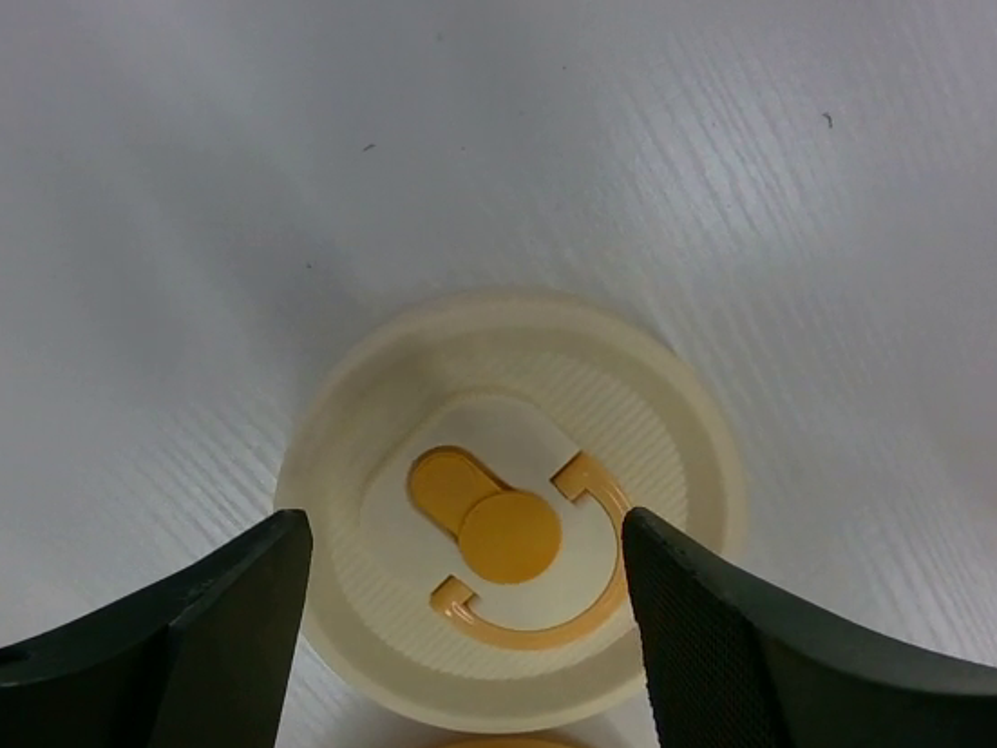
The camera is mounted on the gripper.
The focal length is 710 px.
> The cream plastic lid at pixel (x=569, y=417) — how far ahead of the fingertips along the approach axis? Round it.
approx. 3 centimetres
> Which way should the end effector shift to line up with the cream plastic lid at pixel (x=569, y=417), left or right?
right
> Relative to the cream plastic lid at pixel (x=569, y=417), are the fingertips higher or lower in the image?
lower
